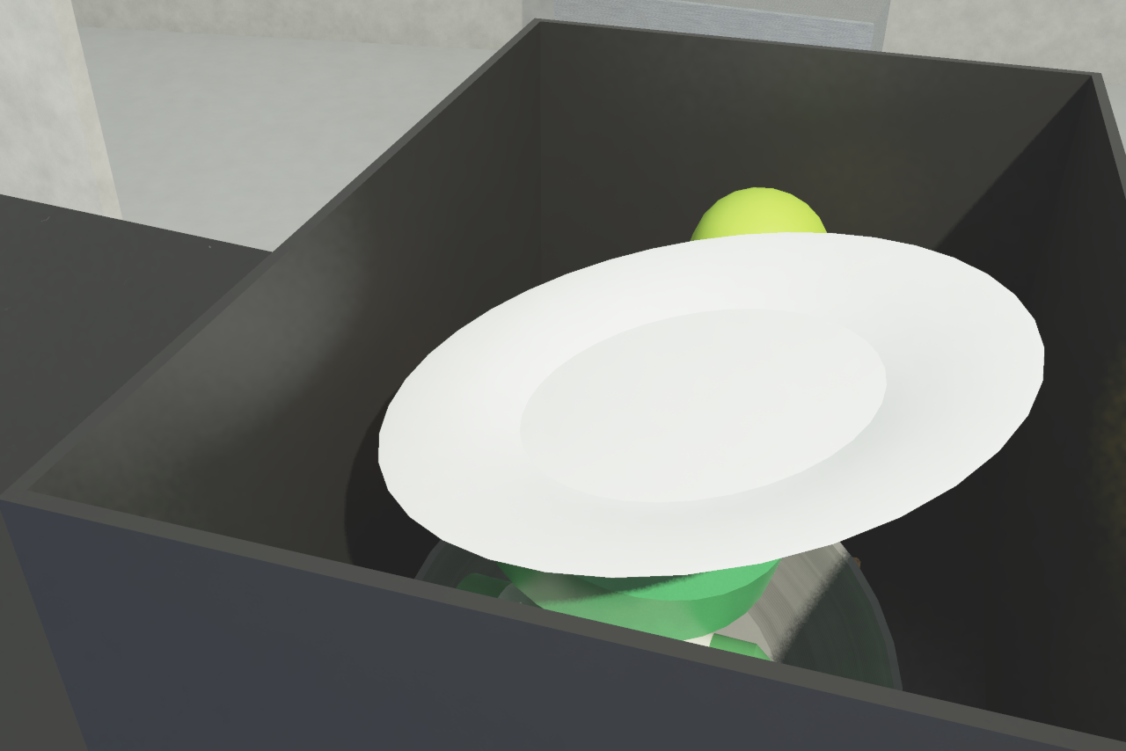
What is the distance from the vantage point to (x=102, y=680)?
27.1 centimetres

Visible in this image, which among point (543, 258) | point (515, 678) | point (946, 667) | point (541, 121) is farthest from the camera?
point (543, 258)

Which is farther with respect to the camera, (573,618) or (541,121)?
(541,121)

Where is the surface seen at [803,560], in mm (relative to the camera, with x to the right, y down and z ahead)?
(93, 72, 428)

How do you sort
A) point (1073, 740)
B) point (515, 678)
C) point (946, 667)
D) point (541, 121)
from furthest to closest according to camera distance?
point (541, 121), point (946, 667), point (515, 678), point (1073, 740)

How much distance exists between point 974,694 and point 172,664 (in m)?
0.35

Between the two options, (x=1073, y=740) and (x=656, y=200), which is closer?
(x=1073, y=740)

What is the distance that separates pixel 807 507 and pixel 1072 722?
0.387ft

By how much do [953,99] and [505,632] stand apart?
1.263 feet

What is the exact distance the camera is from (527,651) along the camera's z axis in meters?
0.22

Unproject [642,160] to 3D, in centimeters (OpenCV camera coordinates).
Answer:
(4.1, -10.9, 56.4)

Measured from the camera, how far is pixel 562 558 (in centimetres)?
28.5

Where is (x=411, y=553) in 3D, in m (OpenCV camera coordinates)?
(-0.067, 0.079, 0.492)

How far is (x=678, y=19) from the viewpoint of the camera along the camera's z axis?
2.48 meters

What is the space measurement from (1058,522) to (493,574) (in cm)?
20.9

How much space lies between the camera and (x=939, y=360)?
33.7 cm

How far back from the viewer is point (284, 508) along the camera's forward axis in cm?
36.7

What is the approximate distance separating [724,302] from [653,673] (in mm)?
224

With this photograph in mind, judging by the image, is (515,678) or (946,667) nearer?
(515,678)

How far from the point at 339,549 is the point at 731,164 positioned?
0.27m

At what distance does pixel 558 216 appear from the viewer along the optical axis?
1.956ft

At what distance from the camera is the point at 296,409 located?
36.3 centimetres

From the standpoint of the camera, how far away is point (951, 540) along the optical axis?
21.79 inches
